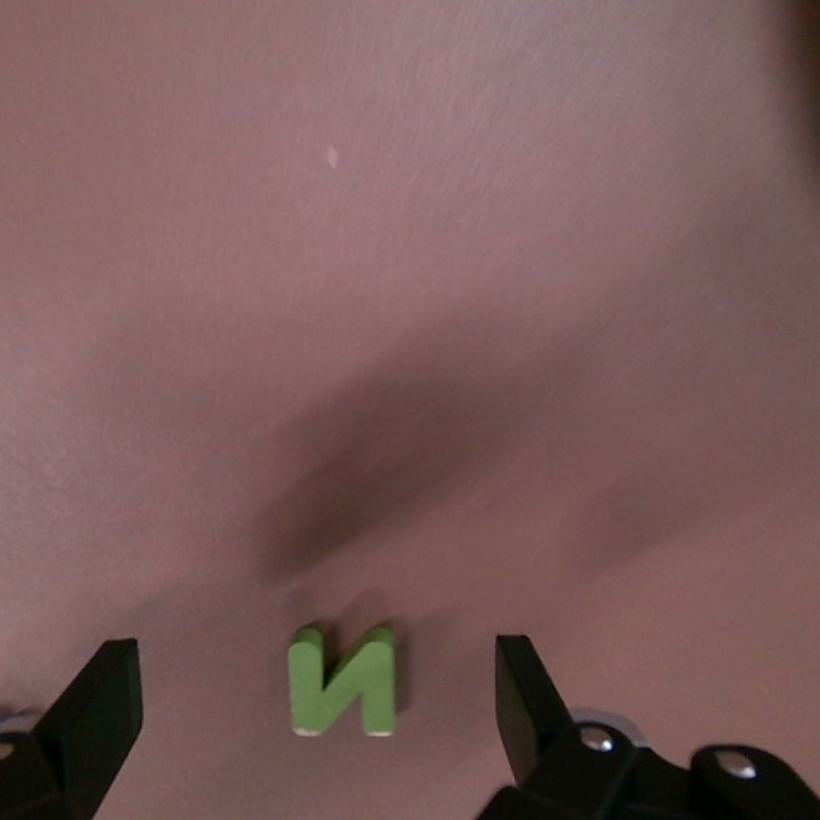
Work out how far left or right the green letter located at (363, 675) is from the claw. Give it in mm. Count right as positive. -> 12
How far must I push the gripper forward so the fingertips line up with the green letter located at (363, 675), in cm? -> 2.3
